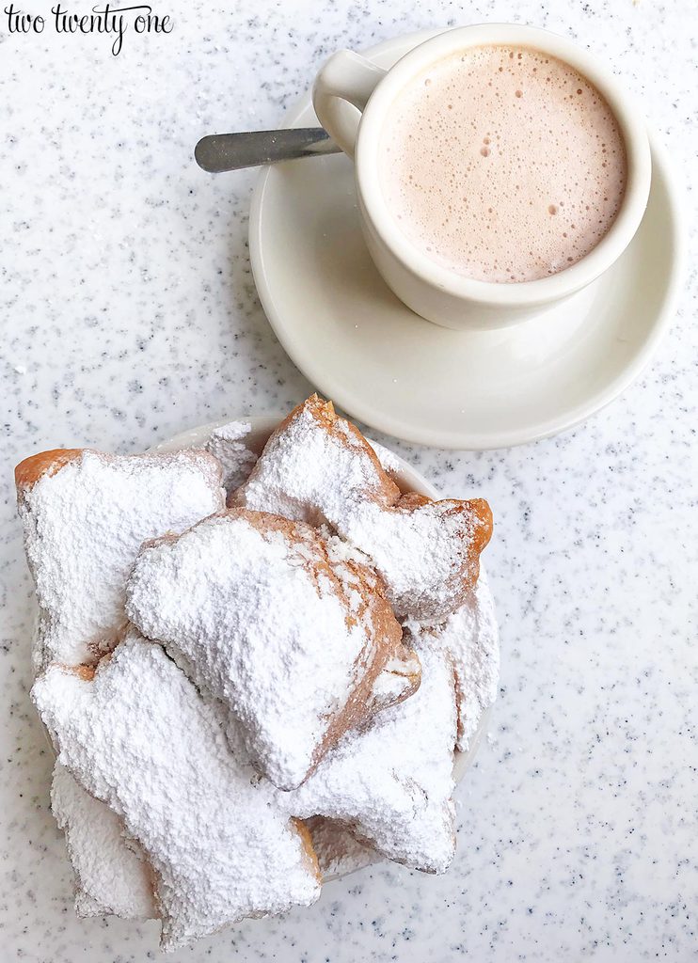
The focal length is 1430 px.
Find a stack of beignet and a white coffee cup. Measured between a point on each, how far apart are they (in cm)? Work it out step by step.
Stack of beignet: pixel (250, 670), depth ≈ 41.0 cm
White coffee cup: pixel (388, 246), depth ≈ 45.0 cm
Offset in the image plane ≈ 13.4 cm
Depth offset = 45.0 - 41.0 = 4.0 cm
Total distance = sqrt(offset in the image plane^2 + depth offset^2) = sqrt(13.4^2 + 4.0^2) = 14.0 cm
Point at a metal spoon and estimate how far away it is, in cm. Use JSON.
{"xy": [261, 149], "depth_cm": 50.6}
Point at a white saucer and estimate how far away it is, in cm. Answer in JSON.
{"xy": [430, 355], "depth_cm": 51.1}
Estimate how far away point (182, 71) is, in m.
0.545
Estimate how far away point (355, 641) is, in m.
0.417
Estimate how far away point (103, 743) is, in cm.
42.7
